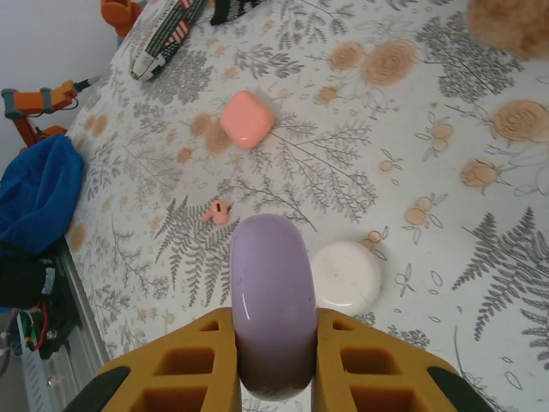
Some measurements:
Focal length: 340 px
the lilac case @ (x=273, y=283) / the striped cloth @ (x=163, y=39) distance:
18.1 inches.
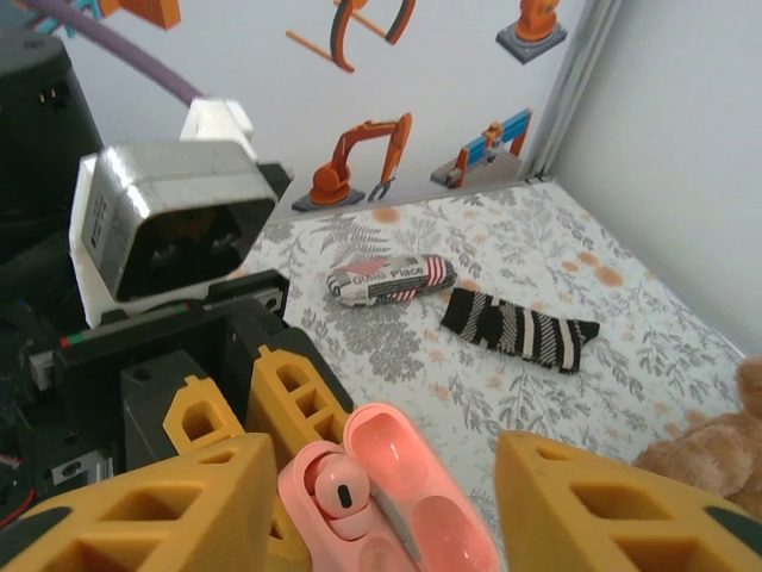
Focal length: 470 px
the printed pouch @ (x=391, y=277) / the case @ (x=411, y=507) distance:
17.3 inches.
